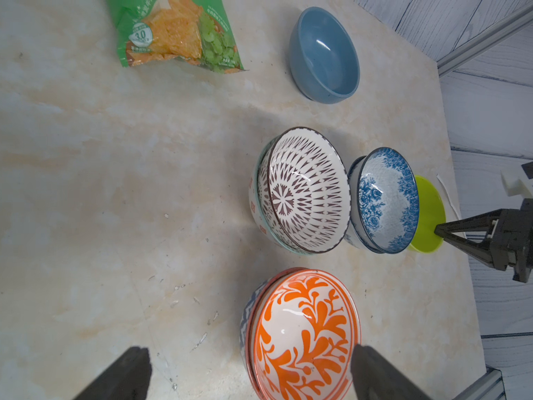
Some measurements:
Input: Is the lime-green bowl near (426, 242) further left than the gripper is?
Output: No.
Input: Estimate the distance from the fingertips to the dark-lattice white bowl near (303, 183). Roughly is fine.
Output: 0.21 m.
Input: How far must I push the gripper forward so the fingertips line up with the lime-green bowl near (426, 242)? Roughly is fine.
Output: 0.23 m.
Input: Is the gripper going to be short of the blue-floral bowl near (382, 181) even after moving 0.1 m in the direction it points?
Output: Yes.
Input: hmm, the blue-floral bowl near (382, 181)... left of my hand or right?
Output: Right.
